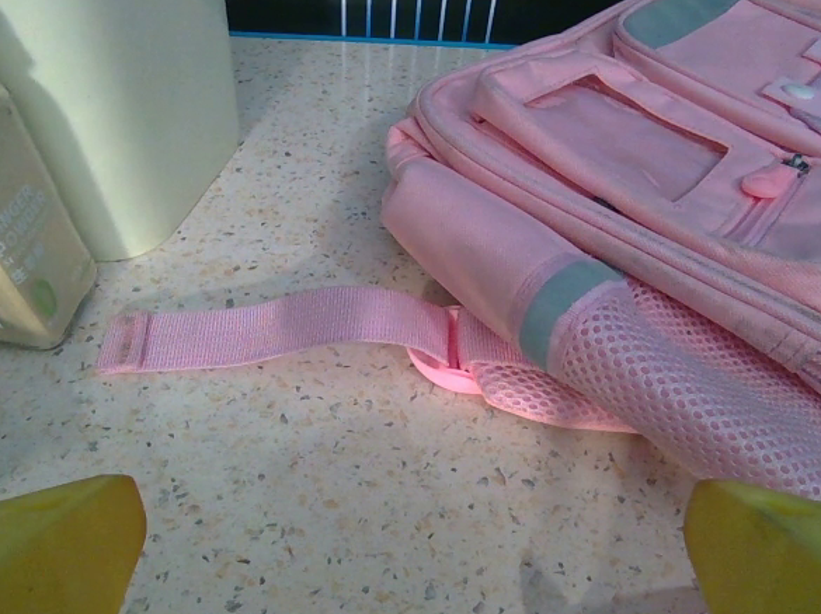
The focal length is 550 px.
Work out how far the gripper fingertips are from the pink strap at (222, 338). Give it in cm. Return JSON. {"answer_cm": 13}
